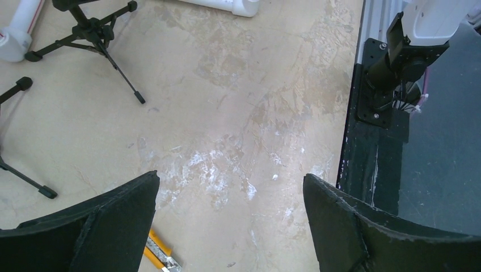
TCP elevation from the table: 243 millimeters.
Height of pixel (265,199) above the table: 0 millimeters.
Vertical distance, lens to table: 391 millimeters.
